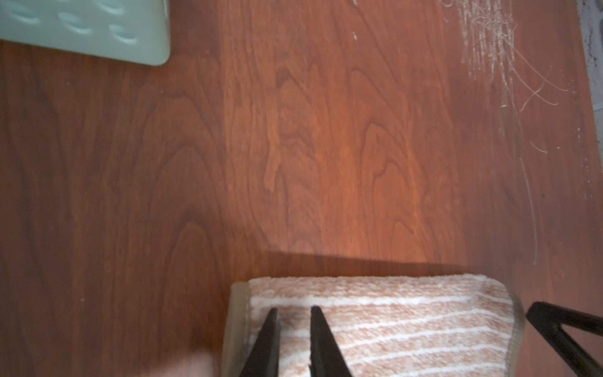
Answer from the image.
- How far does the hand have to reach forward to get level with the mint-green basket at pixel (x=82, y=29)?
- Roughly 3.7 cm.
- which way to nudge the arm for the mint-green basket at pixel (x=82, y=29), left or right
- Confirmed: left.
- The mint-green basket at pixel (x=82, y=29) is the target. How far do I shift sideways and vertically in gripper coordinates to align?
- It's 8.3 cm left and 10.4 cm up.
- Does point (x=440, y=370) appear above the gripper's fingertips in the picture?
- No.
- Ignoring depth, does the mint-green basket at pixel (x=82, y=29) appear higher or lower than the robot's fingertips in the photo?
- The mint-green basket at pixel (x=82, y=29) is higher in the photo.
